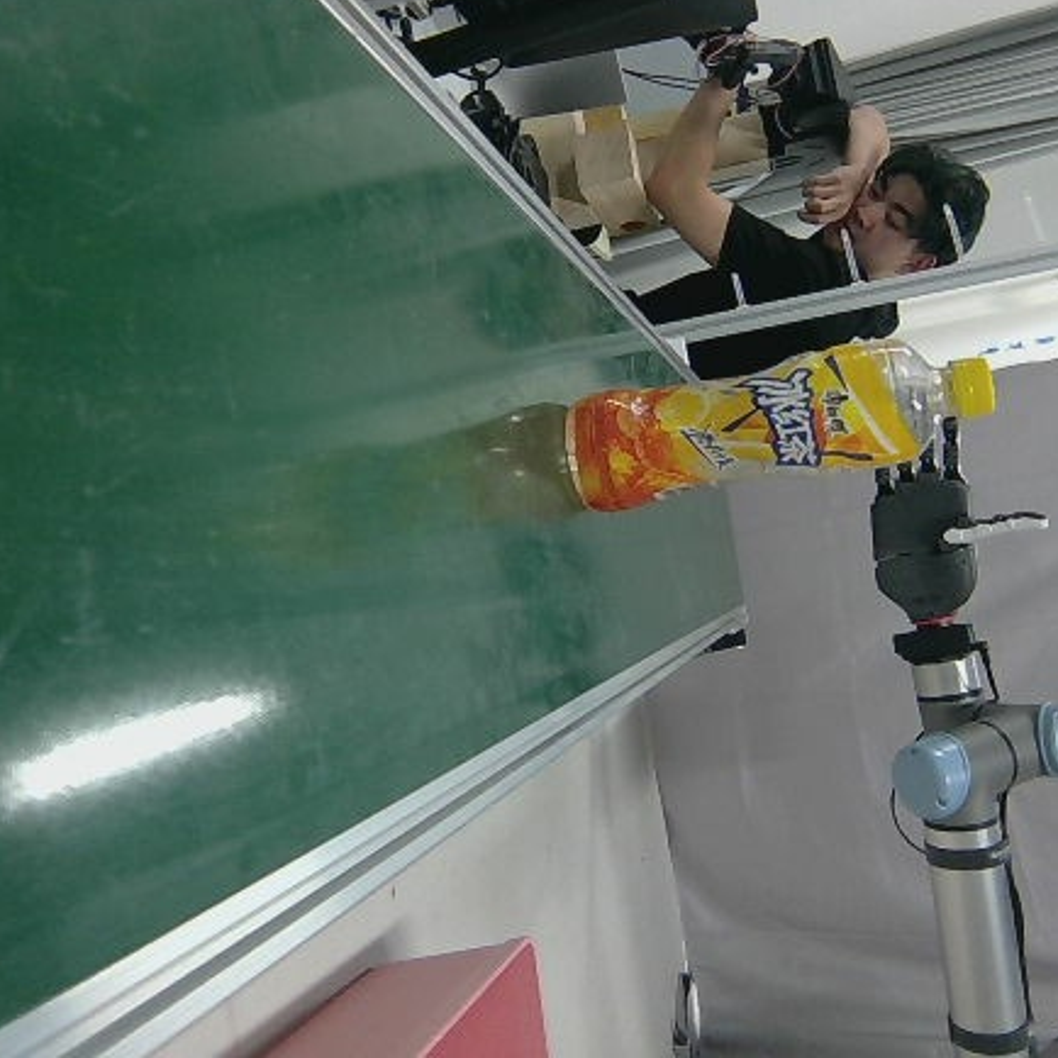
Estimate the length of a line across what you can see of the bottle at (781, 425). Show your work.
Real size ≈ 5.5 cm
Opposite edges: (772, 368), (789, 469)
Size in pixels = √((789 − 772)² + (469 − 368)²) = 102 px
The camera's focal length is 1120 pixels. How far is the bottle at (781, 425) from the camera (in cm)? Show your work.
Depth = focal length × real size ÷ size in pixels = 1120 × 5.5 ÷ 102 = 60.4 cm
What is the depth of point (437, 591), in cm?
37.6
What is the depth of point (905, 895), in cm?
155.5
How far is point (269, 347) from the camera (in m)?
0.288
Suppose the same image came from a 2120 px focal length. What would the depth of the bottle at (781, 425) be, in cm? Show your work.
Depth = focal length × real size ÷ size in pixels = 2120 × 5.5 ÷ 102 = 114.3 cm
